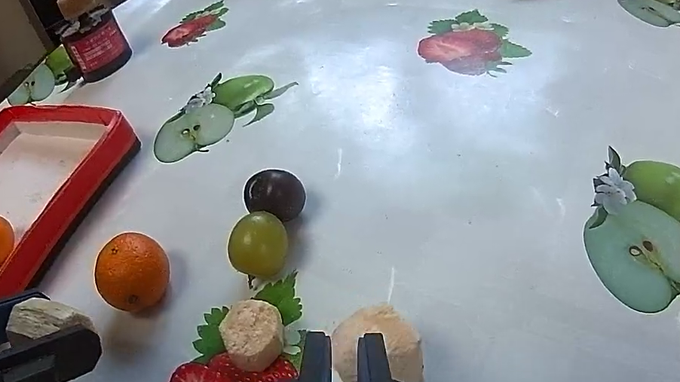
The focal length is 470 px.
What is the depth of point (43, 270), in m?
0.235
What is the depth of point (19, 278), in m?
0.213
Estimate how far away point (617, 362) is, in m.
0.143
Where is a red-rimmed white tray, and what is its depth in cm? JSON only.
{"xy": [61, 151], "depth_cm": 31.0}
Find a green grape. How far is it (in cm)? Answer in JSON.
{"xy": [258, 242], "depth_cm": 18.6}
